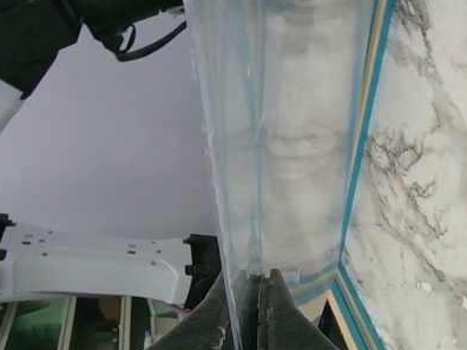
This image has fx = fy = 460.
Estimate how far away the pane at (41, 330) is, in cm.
271.3
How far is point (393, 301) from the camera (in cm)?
35.5
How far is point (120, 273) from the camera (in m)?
0.50
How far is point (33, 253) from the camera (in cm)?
46.4
